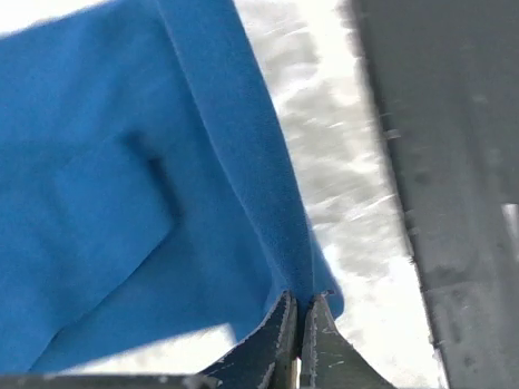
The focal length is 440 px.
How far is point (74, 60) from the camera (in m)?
0.272
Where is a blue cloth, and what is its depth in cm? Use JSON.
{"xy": [138, 219], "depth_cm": 27.3}
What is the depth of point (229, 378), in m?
0.078
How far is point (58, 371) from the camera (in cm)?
27.1
